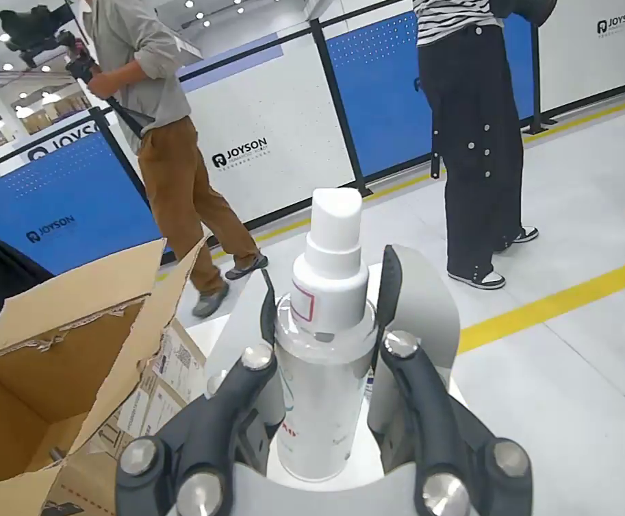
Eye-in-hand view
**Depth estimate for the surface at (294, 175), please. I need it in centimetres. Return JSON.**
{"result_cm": 255.9}

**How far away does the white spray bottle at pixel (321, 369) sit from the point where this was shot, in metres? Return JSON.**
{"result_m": 0.105}

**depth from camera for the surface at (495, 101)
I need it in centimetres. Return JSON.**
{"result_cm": 91.6}

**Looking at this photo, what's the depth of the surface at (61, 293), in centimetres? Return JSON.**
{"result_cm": 50.7}

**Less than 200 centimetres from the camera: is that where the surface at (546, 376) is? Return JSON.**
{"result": true}

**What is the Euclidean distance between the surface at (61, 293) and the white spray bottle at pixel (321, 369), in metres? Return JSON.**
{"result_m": 0.548}

